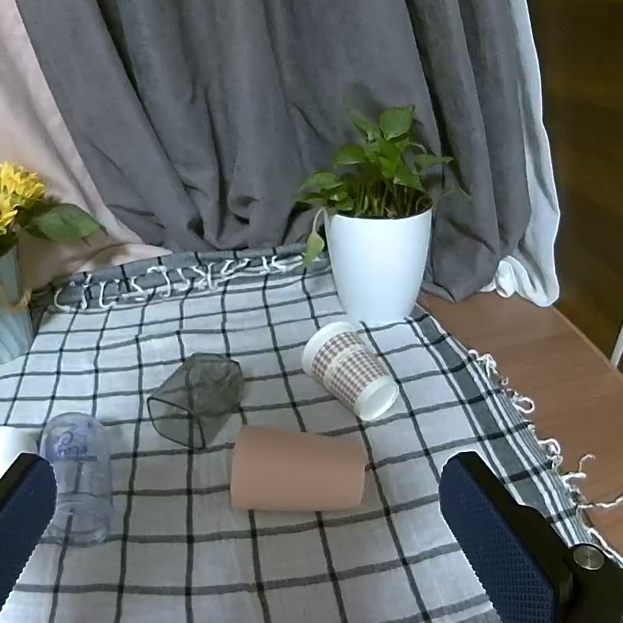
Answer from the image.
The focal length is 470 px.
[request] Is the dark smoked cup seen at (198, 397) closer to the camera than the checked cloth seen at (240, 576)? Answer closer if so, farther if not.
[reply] farther
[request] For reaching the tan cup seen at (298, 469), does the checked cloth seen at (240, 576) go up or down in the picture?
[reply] up
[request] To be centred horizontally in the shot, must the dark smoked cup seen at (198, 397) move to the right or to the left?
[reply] right
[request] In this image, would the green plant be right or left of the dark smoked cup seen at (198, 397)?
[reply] right
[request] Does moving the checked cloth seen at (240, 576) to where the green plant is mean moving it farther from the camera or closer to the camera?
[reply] farther
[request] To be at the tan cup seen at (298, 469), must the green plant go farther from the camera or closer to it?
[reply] closer
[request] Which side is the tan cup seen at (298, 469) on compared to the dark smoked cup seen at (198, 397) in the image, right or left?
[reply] right
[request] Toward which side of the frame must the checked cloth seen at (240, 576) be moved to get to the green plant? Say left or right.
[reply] right
